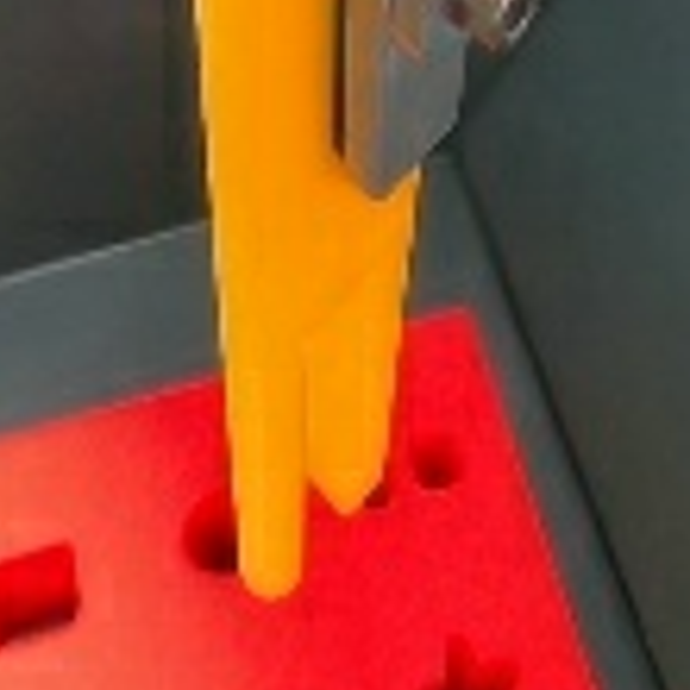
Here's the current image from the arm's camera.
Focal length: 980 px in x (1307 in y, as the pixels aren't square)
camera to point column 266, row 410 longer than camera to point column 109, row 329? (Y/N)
N
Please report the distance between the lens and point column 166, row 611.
Maybe 33.9 centimeters.
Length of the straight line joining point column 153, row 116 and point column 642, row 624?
approx 26.2 centimeters
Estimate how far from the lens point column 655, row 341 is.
Roughly 41.0 centimeters from the viewpoint.
